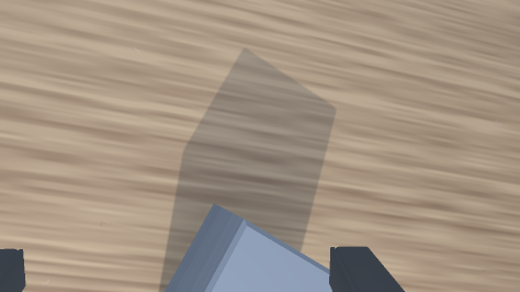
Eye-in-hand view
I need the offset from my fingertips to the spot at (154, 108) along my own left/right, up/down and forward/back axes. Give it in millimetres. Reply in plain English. Go 15 mm to the left, 20 mm up and 86 mm forward.
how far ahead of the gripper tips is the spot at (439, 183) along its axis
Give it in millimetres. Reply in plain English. Around 107 mm to go.
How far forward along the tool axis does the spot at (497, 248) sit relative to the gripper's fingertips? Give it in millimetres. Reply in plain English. The spot at (497, 248) is 106 mm ahead.
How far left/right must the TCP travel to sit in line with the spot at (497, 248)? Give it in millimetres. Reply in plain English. Approximately 139 mm to the right.
